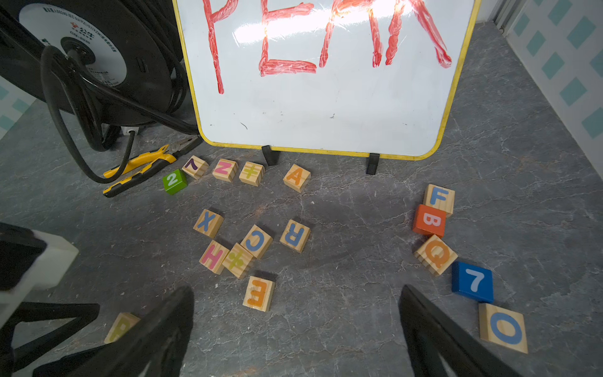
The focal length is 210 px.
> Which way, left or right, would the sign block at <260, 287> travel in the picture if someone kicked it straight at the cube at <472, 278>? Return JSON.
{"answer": "right"}
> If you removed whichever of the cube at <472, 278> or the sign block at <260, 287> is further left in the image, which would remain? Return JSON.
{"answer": "the cube"}
